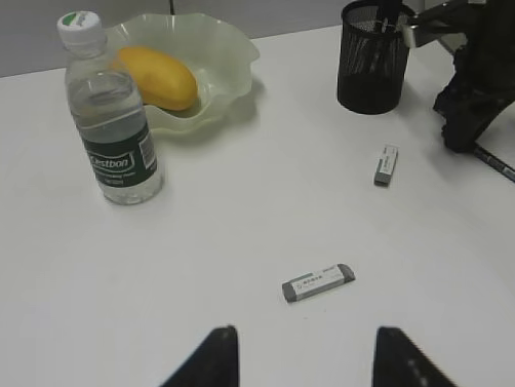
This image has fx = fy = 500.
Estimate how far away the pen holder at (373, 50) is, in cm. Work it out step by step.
True size ≈ 7.6 cm
Edges: (341, 55), (407, 59)
Size in the image = √((407 − 341)² + (59 − 55)²) = 66 px
Depth = focal length × true size / size in the image = 500 × 7.6 / 66 = 57.6 cm
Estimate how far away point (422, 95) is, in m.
0.666
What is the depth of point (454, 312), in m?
0.432
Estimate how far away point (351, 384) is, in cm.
38.2
